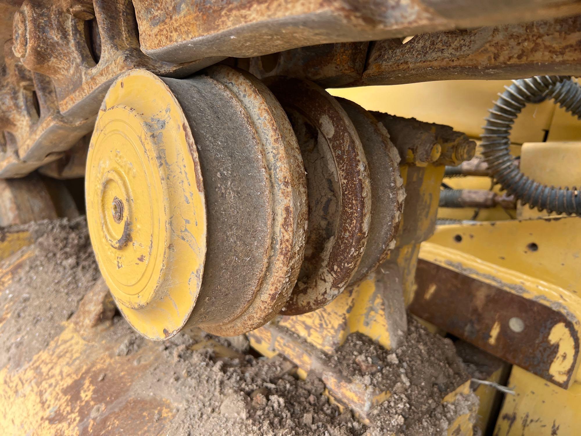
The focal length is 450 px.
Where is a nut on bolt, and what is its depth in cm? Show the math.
Pixel: (19, 35)
Endpoints: (18, 10), (20, 57)
Size in the image = √((20 - 18)² + (57 - 10)²) = 47 px
Real size ≈ 4.3 cm
Distance = focal length × real size / size in the image = 450 × 4.3 / 47 = 41.2 cm
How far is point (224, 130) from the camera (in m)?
0.288
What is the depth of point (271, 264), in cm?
29.7
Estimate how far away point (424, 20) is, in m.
0.186
